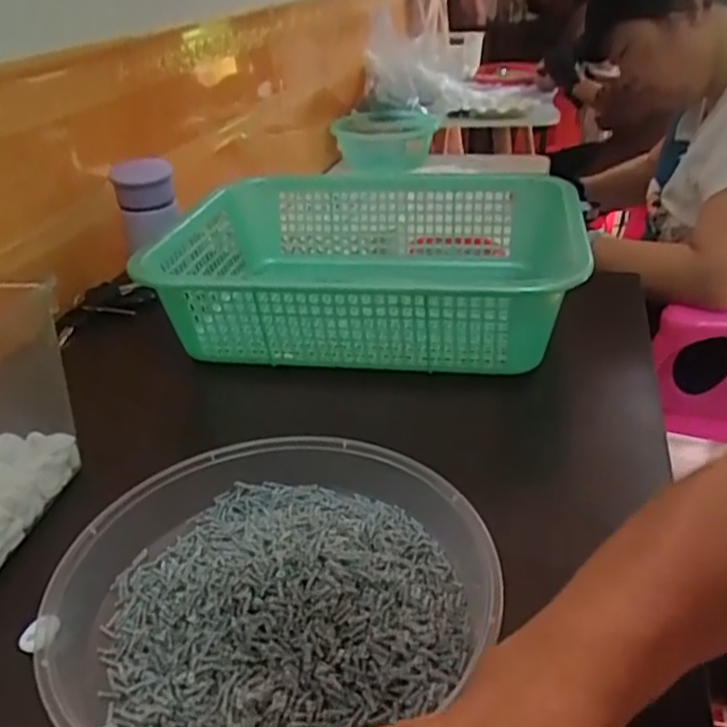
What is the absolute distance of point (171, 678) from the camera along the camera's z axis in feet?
1.128

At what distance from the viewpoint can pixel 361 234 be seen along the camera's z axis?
82.4 cm

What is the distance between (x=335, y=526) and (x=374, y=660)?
8.1 centimetres

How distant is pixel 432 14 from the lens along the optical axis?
2.154 metres

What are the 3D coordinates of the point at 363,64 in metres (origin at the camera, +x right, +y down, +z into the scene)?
(-0.001, -0.756, 1.747)

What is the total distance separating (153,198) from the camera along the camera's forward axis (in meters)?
0.764

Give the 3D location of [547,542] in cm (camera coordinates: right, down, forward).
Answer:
(17.1, 16.6, 64.0)

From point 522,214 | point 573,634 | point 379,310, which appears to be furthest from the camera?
point 522,214

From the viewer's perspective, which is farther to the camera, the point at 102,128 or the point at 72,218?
the point at 102,128

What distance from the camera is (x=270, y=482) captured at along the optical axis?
0.468m

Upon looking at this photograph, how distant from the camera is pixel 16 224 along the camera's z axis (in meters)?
0.812

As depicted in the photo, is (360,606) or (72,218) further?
(72,218)

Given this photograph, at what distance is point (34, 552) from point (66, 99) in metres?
0.628

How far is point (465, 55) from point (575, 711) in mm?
2466

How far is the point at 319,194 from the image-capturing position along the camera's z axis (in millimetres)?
783

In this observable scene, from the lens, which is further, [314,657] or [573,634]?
[314,657]

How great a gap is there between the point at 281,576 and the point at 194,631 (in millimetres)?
53

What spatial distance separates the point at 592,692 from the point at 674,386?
3.008 feet

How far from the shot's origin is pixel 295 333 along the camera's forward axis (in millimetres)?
585

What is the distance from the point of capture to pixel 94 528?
15.99 inches

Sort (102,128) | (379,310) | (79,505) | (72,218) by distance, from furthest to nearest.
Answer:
(102,128)
(72,218)
(379,310)
(79,505)

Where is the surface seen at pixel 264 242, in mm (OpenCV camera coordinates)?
(-116, -142, 809)

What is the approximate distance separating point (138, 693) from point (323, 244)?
0.606 meters
